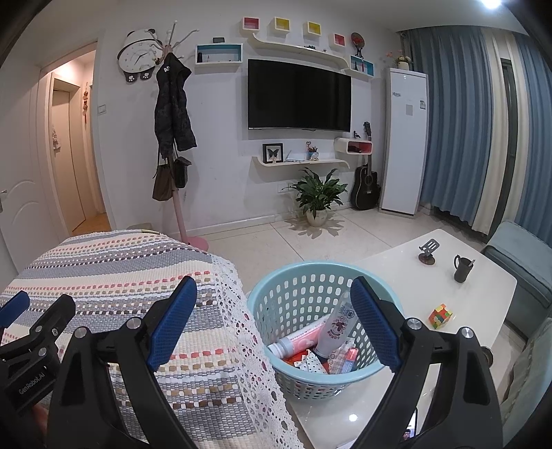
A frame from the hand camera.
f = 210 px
the basket near (293, 297) distance from lens: 1.4 ft
sensor-to-cloth near (131, 273) distance: 0.9 ft
point (150, 218) depth: 5.3 ft
